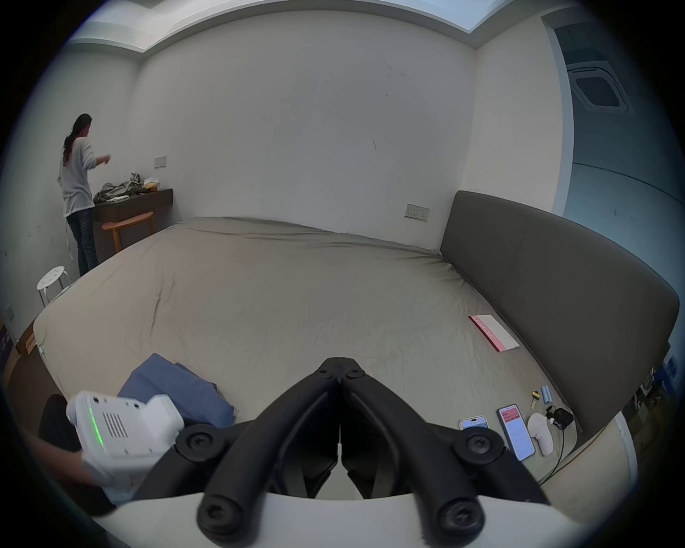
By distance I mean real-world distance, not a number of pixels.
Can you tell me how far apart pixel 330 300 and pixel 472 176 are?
50.37 inches

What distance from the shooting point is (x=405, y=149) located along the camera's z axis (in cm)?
116.5

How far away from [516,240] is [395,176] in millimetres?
875

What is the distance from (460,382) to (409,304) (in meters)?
0.36

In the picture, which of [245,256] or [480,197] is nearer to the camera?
[245,256]

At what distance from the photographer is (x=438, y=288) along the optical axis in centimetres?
89.8

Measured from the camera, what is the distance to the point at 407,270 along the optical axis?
102.3cm

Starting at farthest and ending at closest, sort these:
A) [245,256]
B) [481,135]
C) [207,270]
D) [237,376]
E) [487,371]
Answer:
[481,135]
[245,256]
[207,270]
[487,371]
[237,376]

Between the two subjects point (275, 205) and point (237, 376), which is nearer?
point (237, 376)

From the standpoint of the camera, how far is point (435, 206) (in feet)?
4.38

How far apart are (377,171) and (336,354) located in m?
1.20

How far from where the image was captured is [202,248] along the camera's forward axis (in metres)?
0.86

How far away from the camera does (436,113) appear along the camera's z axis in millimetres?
1022

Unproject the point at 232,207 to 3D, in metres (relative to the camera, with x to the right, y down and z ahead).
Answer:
(-0.833, -0.508, 1.342)

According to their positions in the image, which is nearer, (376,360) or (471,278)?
(376,360)

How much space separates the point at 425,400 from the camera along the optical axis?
1.245 ft

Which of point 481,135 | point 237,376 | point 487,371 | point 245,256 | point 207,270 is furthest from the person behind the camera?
point 481,135

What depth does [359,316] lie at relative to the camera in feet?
2.06

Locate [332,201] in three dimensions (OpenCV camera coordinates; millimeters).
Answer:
(-70, -502, 1335)

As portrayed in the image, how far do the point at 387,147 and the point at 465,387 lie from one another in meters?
1.37

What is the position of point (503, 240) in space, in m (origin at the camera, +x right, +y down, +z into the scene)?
(0.775, -0.165, 0.770)

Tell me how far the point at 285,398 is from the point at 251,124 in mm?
1610

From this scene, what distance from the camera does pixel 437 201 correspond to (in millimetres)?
1316
